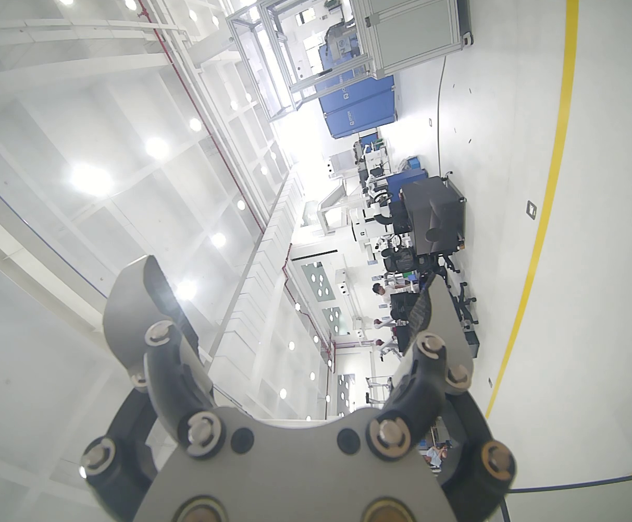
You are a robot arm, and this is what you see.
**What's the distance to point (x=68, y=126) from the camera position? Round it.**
approximately 9 feet

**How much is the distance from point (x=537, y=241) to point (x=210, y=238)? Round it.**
approximately 16 feet

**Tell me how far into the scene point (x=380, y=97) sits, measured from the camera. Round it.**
approximately 14 feet

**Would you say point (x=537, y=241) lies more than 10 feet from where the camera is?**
nope

